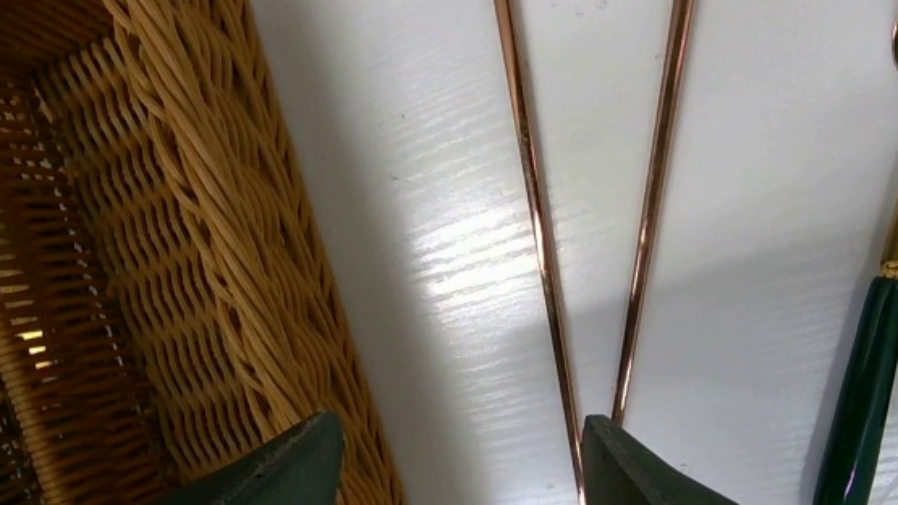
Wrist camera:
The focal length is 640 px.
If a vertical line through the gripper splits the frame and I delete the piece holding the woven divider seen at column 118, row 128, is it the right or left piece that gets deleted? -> left
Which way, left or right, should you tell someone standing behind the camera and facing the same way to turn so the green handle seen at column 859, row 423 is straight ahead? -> right
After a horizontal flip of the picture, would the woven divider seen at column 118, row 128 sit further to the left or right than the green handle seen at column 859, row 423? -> right
